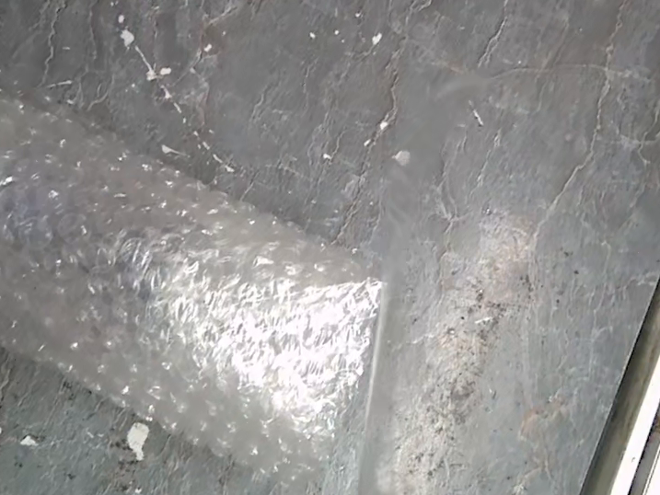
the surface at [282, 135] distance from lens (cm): 28.1
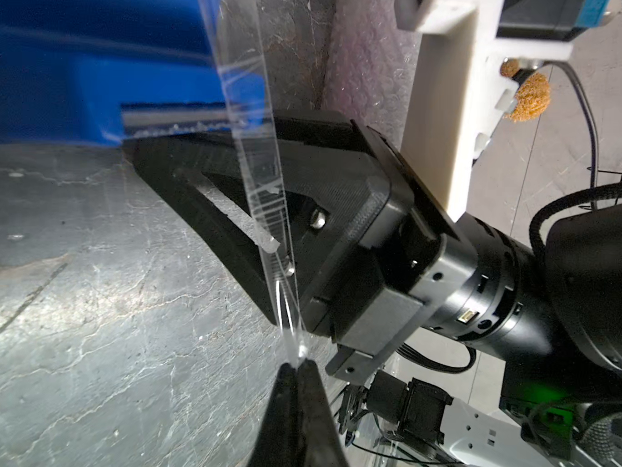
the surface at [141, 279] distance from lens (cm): 13.4
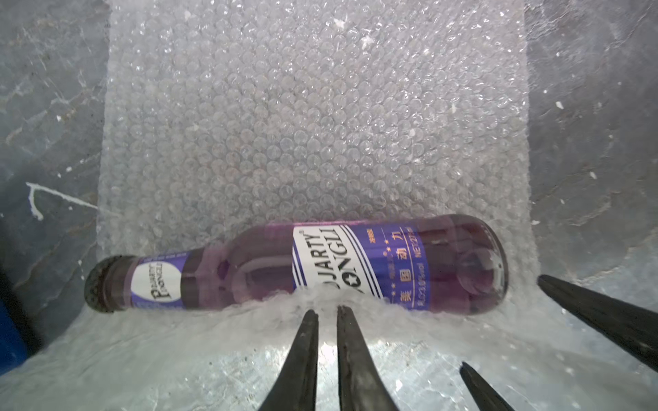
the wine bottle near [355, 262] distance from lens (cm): 10.1
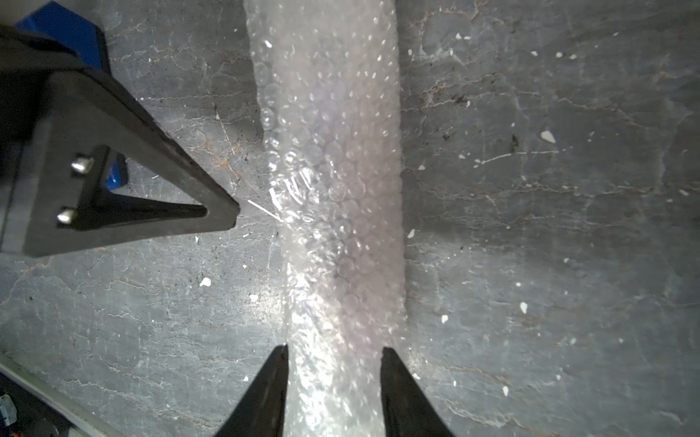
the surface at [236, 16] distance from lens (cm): 20.8
